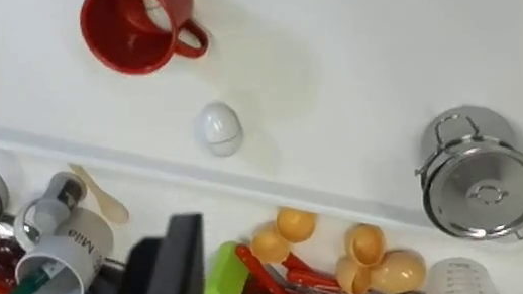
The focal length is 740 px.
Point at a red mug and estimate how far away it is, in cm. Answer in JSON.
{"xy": [132, 44], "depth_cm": 70.6}
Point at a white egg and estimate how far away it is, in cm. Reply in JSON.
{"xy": [217, 118], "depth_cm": 74.6}
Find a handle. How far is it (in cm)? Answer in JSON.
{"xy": [186, 50], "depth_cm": 68.7}
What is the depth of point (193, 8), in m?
0.718
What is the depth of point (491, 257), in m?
0.810
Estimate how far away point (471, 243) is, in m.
0.806
